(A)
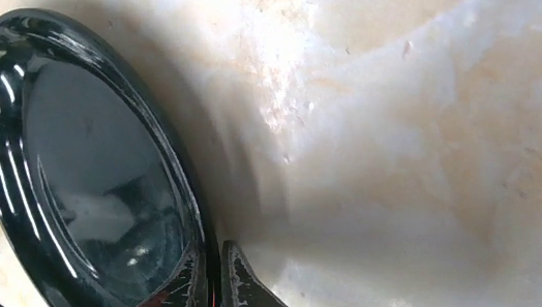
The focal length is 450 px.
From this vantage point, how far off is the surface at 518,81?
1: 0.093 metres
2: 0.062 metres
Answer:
1
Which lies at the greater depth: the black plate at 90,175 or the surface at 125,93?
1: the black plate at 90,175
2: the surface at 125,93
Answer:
1
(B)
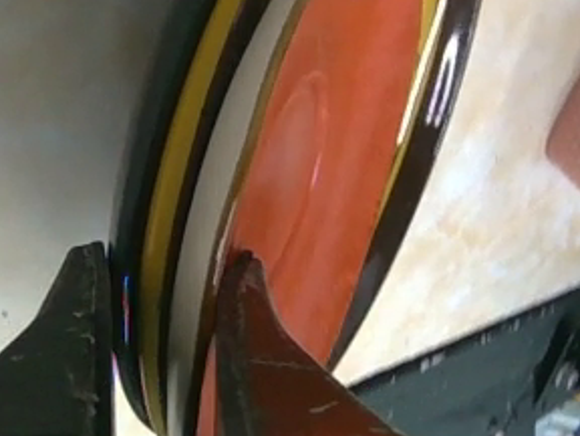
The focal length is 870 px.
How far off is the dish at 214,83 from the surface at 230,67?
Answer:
0.003 metres.
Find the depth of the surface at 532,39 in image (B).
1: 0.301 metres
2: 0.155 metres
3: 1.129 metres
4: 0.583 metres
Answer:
1
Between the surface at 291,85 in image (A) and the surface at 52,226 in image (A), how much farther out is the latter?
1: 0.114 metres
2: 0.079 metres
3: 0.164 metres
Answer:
2
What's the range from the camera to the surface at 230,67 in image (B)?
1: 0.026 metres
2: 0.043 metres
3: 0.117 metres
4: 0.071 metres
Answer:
3
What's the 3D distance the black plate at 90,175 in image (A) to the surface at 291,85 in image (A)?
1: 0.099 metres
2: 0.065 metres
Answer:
1
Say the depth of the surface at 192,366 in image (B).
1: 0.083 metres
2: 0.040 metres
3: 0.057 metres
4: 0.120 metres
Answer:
4
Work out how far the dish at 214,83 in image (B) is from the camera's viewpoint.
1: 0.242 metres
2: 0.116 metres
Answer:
2
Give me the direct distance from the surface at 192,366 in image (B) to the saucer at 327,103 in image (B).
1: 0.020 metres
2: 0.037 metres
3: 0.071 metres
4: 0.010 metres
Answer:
3
